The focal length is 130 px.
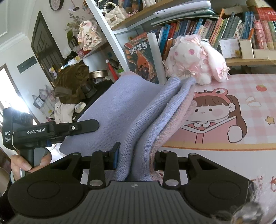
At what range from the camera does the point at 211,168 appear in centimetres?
6.5

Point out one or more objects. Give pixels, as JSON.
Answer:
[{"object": "lilac knit sweater", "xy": [120, 110]}]

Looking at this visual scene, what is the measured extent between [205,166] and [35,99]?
9.308 ft

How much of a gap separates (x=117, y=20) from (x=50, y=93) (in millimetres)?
2423

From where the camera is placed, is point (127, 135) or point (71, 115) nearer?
point (127, 135)

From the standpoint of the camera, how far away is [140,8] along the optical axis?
1.404 feet

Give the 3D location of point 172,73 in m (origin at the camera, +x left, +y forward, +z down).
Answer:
(-0.147, 0.460, -0.157)

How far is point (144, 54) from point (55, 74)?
1.980 meters

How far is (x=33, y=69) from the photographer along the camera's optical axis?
6.314ft

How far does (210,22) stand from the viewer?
344 millimetres

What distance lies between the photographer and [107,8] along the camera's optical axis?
472mm

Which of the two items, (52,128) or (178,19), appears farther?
(178,19)

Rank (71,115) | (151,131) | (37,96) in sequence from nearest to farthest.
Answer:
(151,131)
(71,115)
(37,96)

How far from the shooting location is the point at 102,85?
793mm

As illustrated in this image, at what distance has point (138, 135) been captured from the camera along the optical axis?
110mm

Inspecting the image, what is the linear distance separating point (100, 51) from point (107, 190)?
1.111 meters

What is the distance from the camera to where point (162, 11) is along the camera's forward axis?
0.328 m

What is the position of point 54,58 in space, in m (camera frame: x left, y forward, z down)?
(1.211, 1.566, -0.864)
